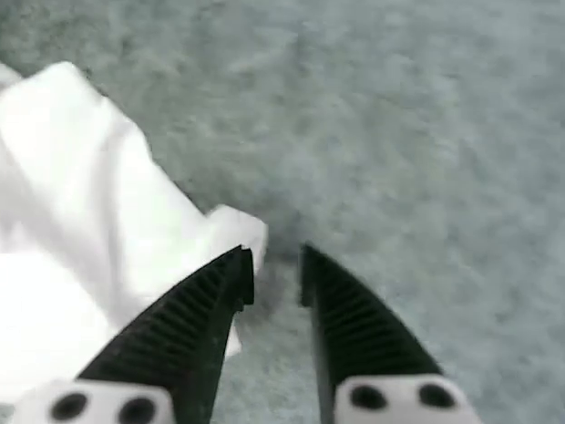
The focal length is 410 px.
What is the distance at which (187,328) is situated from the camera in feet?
0.31

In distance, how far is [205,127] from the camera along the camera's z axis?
135 mm

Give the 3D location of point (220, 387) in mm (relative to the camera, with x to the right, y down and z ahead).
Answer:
(-29, 82, 196)

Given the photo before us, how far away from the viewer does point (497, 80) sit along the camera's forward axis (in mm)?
124

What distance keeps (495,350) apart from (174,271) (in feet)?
0.45

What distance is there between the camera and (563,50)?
4.67 inches

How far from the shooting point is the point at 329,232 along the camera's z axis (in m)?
0.15

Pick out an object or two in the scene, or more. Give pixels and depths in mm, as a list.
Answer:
- white shirt (75, 201): 138 mm

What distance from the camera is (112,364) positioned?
0.08 meters

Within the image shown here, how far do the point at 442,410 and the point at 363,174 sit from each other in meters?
0.08

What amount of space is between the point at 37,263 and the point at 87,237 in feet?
0.08

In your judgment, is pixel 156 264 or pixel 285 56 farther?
pixel 156 264

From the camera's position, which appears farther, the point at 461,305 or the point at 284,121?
the point at 461,305

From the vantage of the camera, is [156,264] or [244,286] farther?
[156,264]

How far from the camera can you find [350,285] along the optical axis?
0.11m

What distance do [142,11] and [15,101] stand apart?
0.05 m

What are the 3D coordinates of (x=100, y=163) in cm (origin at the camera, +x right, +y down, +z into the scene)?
(-6.0, -1.6, 13.5)

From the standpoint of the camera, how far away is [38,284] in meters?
0.15
